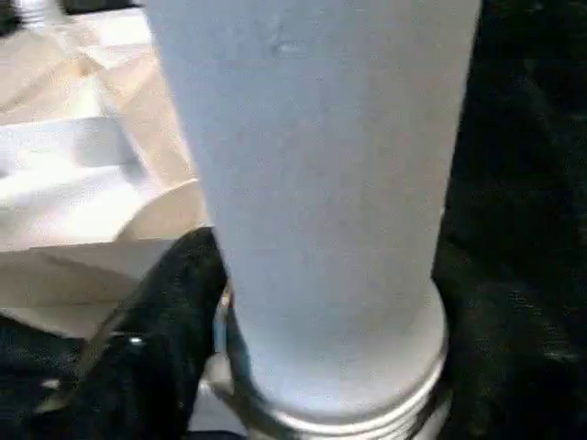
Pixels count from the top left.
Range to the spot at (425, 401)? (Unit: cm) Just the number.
8.0
